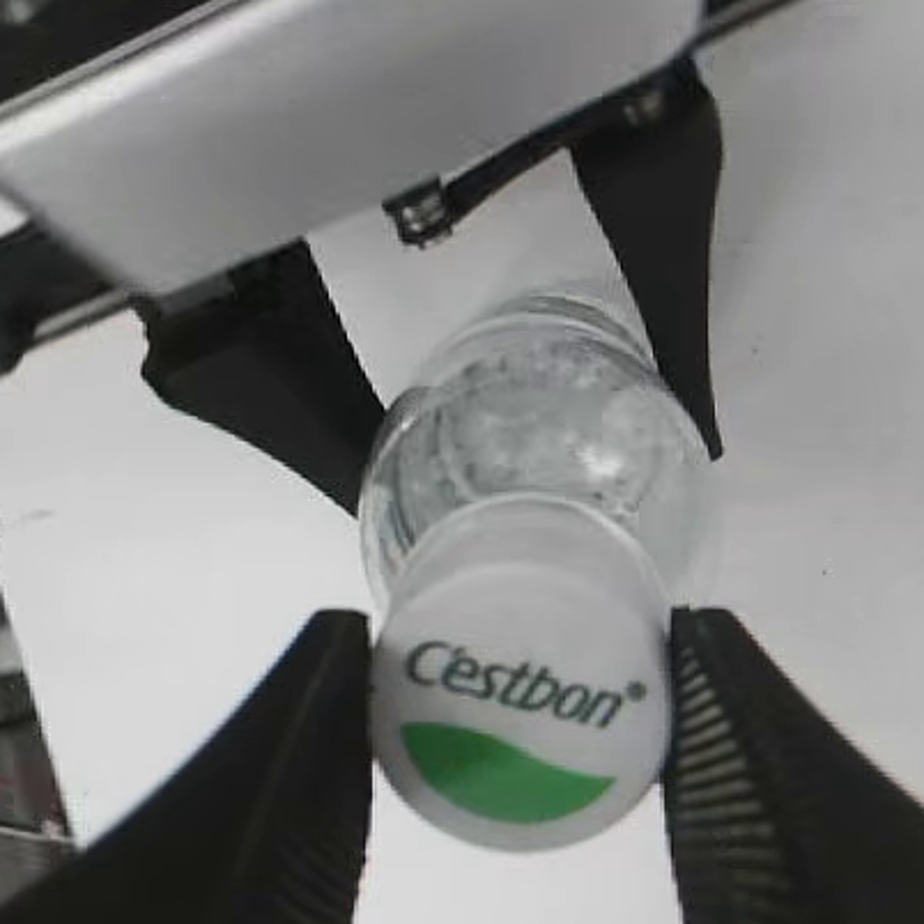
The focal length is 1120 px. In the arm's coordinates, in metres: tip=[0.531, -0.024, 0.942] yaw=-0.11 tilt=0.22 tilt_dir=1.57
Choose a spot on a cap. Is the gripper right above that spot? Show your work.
Cap: at (525, 711)
Going straight down, the gripper lands at: (523, 695)
Offset right in the image ~ 0.000 m
Offset up in the image ~ 0.003 m
Image right, in the arm's axes = (cos(yaw), sin(yaw)) = (cos(-0.11), sin(-0.11)) = (0.994, -0.110)
Image up, in the arm's axes = (-sin(yaw), cos(yaw)) = (0.110, 0.994)
Move = offset right * image right + offset up * image up = 0.000 * (0.994, -0.110) + 0.003 * (0.110, 0.994) = (0.000, 0.003) m
New position = tip + move = (0.531, -0.024) + (0.000, 0.003) = (0.531, -0.021) m
Length of the move = sqrt(0.000**2 + 0.003**2) = 0.003 m
Lined up (within 0.02 m)? 0.003 < 0.02, so yes
